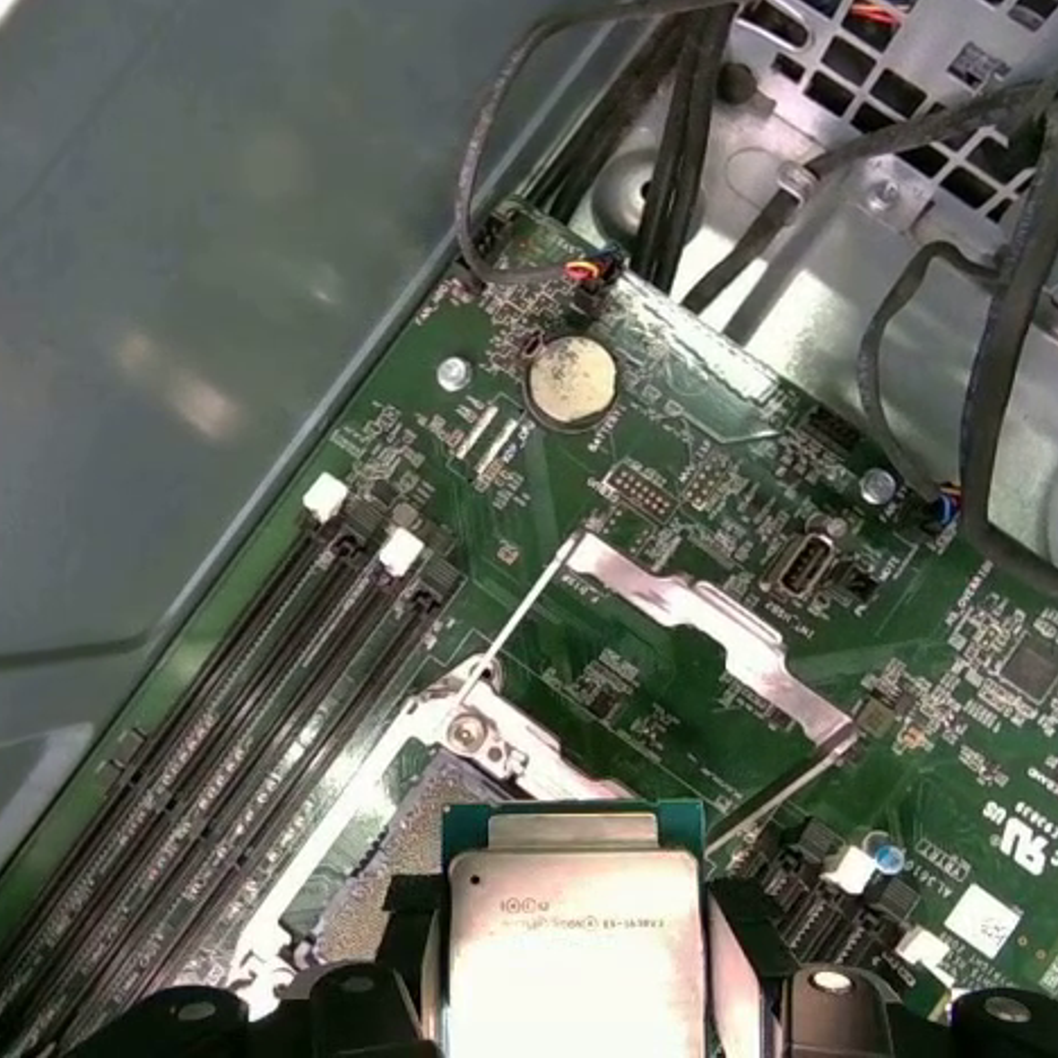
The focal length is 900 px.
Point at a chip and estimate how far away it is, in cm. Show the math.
Location: (1034, 668)
Opposite edges: (1019, 688), (1052, 642)
Span in the image = sqrt((1052 - 1019)**2 + (688 - 642)**2) = 57 px
True span ~ 1.3 cm
Distance = focal length * true span / span in the image = 900 * 1.3 / 57 = 20.5 cm
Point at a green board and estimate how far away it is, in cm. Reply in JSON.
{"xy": [713, 464], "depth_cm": 20.7}
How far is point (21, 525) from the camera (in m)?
0.127
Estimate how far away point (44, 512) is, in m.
0.130
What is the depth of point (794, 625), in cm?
20.3
